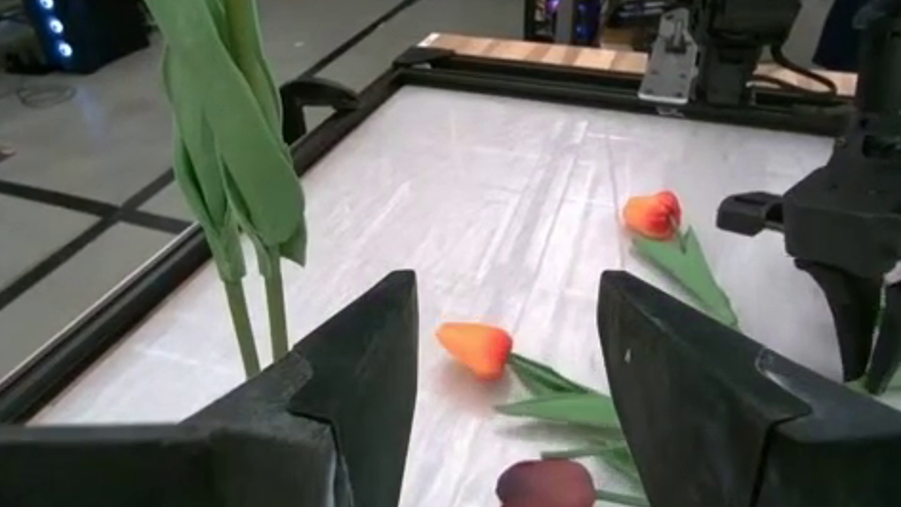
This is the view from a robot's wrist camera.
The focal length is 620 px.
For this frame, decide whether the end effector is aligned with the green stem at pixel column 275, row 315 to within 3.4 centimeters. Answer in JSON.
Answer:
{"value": false}
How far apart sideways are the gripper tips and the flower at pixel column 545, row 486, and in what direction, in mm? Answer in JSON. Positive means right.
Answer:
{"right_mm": 33}
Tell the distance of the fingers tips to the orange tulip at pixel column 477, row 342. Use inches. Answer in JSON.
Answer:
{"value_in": 10.4}
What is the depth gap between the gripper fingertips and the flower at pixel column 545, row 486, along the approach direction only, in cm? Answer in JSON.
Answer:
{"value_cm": 12.5}
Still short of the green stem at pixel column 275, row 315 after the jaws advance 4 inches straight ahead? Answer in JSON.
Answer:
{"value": false}
